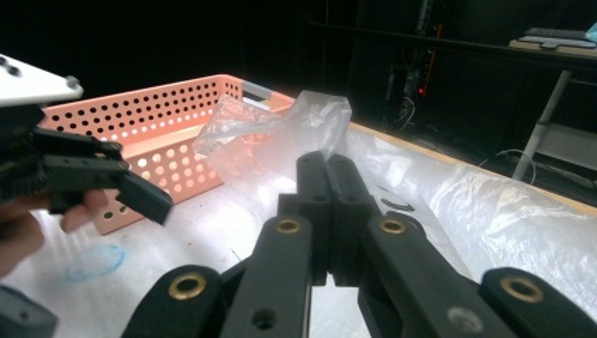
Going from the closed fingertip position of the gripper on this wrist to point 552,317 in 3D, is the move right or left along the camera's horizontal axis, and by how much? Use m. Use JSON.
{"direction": "right", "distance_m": 0.033}

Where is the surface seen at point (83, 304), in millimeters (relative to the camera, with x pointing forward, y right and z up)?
(248, -175, -111)

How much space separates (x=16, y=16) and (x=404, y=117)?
1.80 metres

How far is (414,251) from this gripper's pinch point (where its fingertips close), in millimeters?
53

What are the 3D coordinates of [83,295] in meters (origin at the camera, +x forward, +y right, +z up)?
(0.255, -0.180, -0.107)

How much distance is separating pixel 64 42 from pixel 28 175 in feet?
3.15

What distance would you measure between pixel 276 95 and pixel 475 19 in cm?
169.0

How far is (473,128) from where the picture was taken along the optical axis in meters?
1.68

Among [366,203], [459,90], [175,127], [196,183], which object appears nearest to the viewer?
[366,203]

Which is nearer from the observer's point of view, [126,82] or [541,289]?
[541,289]

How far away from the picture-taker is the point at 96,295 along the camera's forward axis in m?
0.26

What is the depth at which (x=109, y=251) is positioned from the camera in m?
0.30

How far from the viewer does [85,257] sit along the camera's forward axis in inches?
11.49

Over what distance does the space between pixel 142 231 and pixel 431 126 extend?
1915mm

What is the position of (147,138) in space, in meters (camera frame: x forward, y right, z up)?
(0.500, -0.247, 0.049)

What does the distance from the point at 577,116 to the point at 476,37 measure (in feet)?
2.18

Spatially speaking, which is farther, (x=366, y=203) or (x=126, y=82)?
(x=126, y=82)

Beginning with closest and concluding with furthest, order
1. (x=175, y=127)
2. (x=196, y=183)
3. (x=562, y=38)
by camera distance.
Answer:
1. (x=196, y=183)
2. (x=175, y=127)
3. (x=562, y=38)

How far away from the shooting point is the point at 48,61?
87.8 centimetres

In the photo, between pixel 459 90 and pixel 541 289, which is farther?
pixel 459 90

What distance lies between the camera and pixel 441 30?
179.5 centimetres

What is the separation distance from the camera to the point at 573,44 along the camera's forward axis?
0.94 meters

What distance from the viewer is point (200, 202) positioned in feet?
1.20

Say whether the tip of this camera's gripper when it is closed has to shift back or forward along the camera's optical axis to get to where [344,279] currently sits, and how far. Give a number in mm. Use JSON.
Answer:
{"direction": "back", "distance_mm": 30}

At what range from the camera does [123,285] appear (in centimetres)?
26.4

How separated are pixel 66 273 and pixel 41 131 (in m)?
0.15

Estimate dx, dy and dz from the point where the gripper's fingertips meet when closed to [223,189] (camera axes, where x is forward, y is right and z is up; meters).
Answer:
(0.276, -0.104, -0.020)
